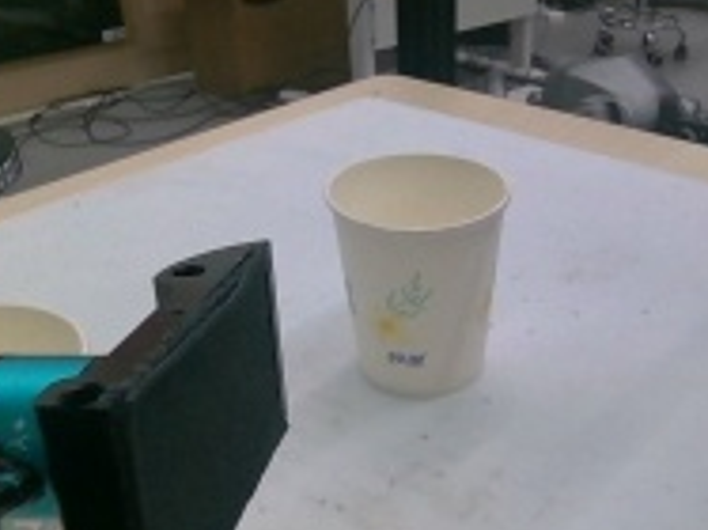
the spot at 149,39 depth (from camera): 294.0 cm.
depth at the spot at 365,369: 34.3 cm.
the spot at 191,88–the spot at 149,39 distance: 23.4 cm.
sensor-to-spot at 244,54 distance: 264.6 cm.
measured depth of the spot at 191,88: 287.7 cm.
the spot at 467,206 z distance from camera: 33.5 cm.
